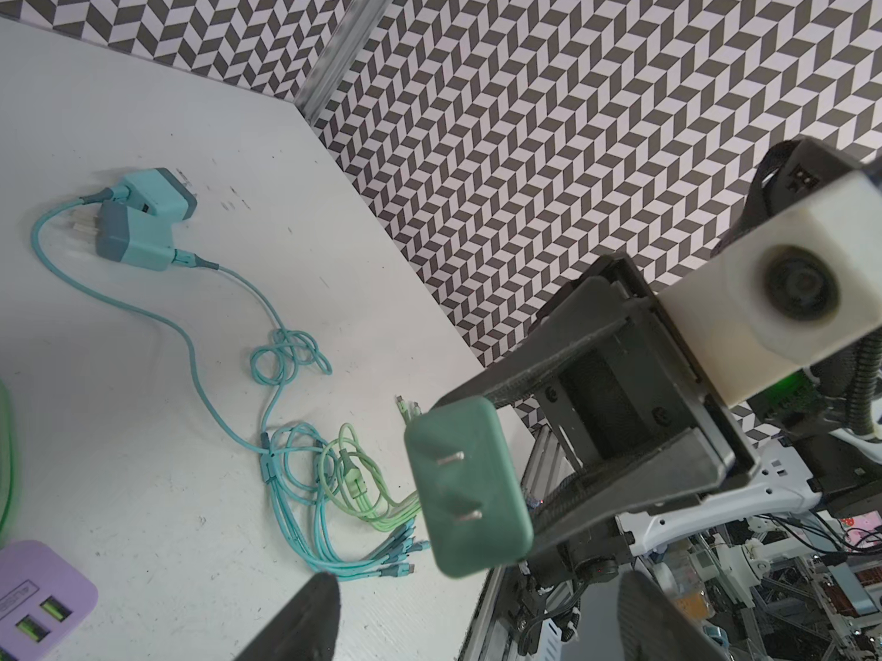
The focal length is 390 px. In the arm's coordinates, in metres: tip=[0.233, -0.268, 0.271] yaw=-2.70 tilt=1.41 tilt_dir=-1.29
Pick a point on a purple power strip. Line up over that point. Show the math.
Purple power strip: at (42, 603)
Spot straight below the gripper: below the picture
Error right in the picture: about -0.077 m
Error up in the picture: about 0.043 m
Picture right, in the arm's axes = (cos(yaw), sin(yaw)) = (cos(-2.70), sin(-2.70)) = (-0.904, -0.427)
Picture up, in the arm's axes = (-sin(yaw), cos(yaw)) = (0.427, -0.904)
Move = error right * picture right + error up * picture up = -0.077 * (-0.904, -0.427) + 0.043 * (0.427, -0.904) = (0.088, -0.006) m
New position = tip + move = (0.233, -0.268) + (0.088, -0.006) = (0.321, -0.274) m
Distance to move = sqrt(0.088^2 + (-0.006)^2) = 0.088 m
Lined up before moving (within 0.02 m)? 0.088 >= 0.02, so no
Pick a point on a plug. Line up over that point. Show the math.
Plug: at (148, 190)
Spot straight below the gripper: below the picture
Error right in the picture: about -0.199 m
Error up in the picture: about 0.334 m
Picture right, in the arm's axes = (cos(yaw), sin(yaw)) = (cos(-2.70), sin(-2.70)) = (-0.904, -0.427)
Picture up, in the arm's axes = (-sin(yaw), cos(yaw)) = (0.427, -0.904)
Move = error right * picture right + error up * picture up = -0.199 * (-0.904, -0.427) + 0.334 * (0.427, -0.904) = (0.323, -0.217) m
New position = tip + move = (0.233, -0.268) + (0.323, -0.217) = (0.556, -0.485) m
Distance to move = sqrt(0.323^2 + (-0.217)^2) = 0.389 m
Lined up before moving (within 0.02 m)? 0.389 >= 0.02, so no
